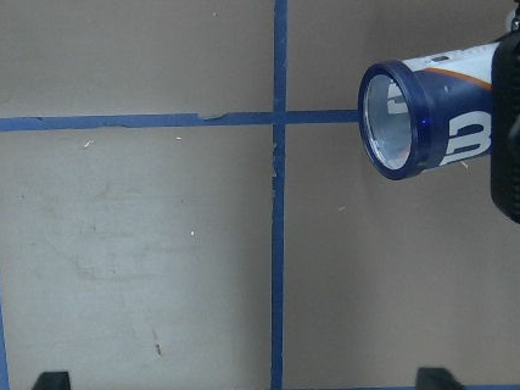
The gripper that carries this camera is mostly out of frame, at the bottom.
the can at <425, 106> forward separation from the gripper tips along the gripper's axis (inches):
7.4
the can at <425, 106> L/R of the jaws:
right
